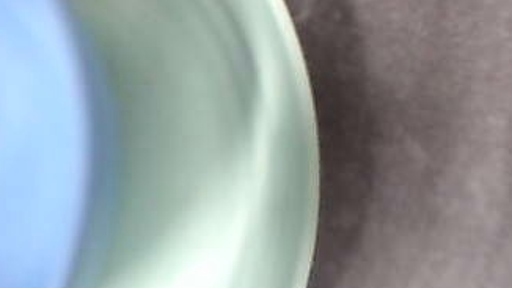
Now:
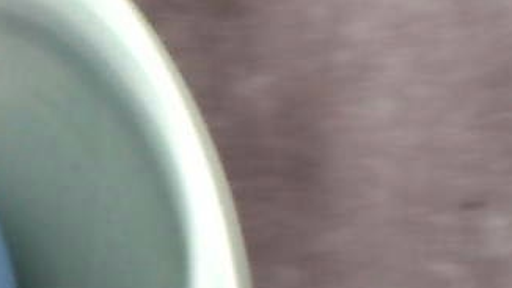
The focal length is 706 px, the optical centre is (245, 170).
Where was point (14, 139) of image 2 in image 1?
out of view
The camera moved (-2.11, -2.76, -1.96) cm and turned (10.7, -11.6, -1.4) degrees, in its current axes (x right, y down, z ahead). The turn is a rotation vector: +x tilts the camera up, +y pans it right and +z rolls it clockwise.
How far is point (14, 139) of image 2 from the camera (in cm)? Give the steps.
Same point in image 1: out of view, so can't triangulate
Estimated depth: about 15.1 cm
